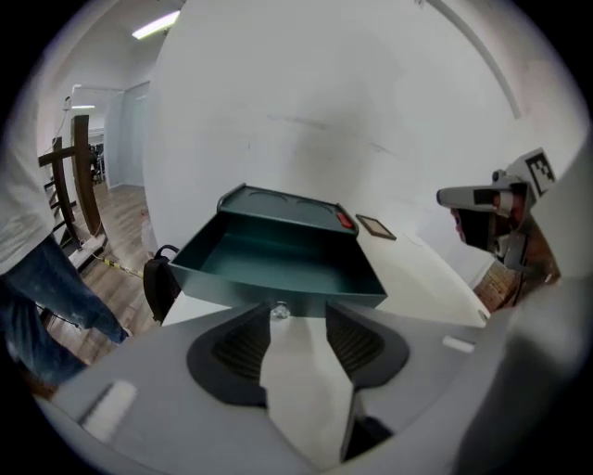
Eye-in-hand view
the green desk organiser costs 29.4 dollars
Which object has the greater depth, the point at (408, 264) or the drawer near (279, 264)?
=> Farther: the point at (408, 264)
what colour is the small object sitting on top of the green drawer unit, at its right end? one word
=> red
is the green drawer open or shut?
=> it's open
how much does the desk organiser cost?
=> 29.4 dollars
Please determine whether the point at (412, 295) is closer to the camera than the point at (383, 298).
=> No.
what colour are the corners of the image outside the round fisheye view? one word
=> black
